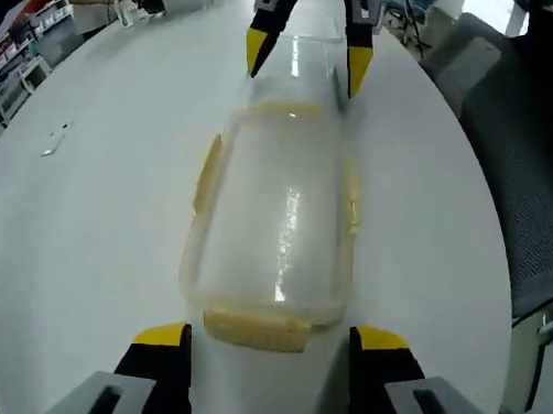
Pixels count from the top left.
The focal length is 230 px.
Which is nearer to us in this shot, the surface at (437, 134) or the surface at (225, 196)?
The surface at (225, 196).
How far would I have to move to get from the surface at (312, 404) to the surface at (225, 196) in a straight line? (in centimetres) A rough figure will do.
Roughly 16 cm.
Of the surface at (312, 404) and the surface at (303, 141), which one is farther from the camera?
The surface at (303, 141).
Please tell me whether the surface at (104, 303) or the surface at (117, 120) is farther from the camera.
The surface at (117, 120).
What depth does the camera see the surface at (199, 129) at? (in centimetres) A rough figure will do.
Roughly 21 cm.
